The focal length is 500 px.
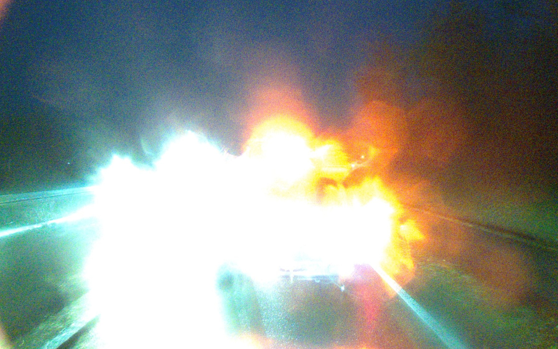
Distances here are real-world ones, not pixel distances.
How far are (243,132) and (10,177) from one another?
30.7m

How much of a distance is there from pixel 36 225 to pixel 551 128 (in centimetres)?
1573

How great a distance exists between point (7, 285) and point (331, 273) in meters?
4.26

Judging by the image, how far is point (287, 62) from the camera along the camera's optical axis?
5293 mm

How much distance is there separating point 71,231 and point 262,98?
8.19 meters

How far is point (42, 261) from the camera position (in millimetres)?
7969

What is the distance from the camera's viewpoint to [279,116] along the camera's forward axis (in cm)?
527

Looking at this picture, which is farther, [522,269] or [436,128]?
[436,128]

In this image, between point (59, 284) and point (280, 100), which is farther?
point (59, 284)

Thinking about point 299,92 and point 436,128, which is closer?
point 299,92

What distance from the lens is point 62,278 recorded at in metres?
7.02

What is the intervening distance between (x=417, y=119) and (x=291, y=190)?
91.6 ft

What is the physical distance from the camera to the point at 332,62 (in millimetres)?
5196

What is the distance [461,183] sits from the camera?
2218 centimetres

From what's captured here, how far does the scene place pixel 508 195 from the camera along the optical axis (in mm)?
16833

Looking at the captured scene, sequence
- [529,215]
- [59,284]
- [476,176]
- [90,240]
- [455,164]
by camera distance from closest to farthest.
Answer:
[59,284], [90,240], [529,215], [476,176], [455,164]

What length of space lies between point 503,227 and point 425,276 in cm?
827

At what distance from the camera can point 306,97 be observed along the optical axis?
527cm

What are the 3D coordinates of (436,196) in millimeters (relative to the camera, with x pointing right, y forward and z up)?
(7164, 22682, -932)

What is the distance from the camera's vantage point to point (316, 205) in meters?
5.26

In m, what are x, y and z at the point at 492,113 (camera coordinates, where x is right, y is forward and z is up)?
(8.73, 20.40, 2.38)

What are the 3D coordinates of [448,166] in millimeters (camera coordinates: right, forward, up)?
(8455, 24927, 383)

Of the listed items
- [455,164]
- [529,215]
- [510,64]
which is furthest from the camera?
[455,164]
